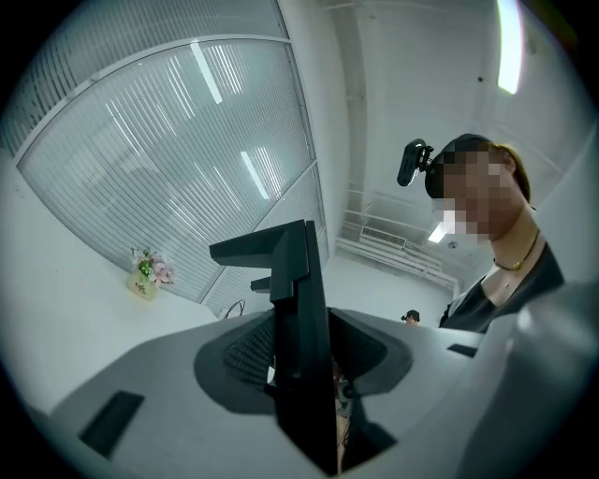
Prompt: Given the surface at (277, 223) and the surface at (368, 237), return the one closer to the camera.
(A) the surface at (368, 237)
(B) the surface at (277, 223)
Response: B

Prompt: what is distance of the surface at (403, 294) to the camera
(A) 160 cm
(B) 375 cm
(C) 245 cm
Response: C

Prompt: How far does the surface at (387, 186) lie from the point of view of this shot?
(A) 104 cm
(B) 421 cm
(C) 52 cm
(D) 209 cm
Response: D

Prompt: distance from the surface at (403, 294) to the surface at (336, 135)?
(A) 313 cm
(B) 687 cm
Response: A

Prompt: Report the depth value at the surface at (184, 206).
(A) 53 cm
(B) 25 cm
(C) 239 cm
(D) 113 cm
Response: A

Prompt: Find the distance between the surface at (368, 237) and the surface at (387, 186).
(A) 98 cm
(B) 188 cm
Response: A

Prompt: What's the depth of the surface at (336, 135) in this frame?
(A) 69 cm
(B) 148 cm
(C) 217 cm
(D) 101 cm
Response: B

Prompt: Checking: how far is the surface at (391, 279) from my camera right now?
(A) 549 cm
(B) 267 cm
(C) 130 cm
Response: B

